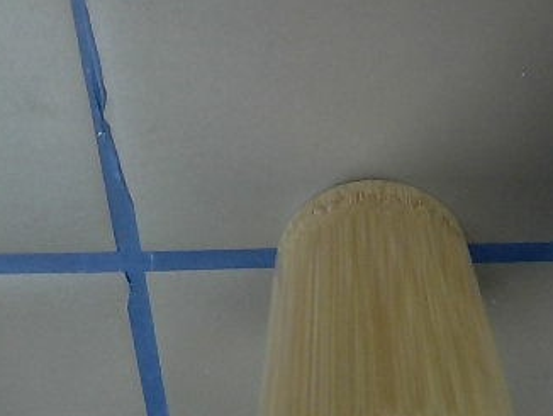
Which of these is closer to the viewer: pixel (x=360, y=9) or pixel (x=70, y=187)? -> pixel (x=360, y=9)
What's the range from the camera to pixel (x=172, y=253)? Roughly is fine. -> about 33 cm
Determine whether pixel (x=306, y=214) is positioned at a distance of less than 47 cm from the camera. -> yes
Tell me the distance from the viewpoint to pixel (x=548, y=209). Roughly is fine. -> about 31 cm
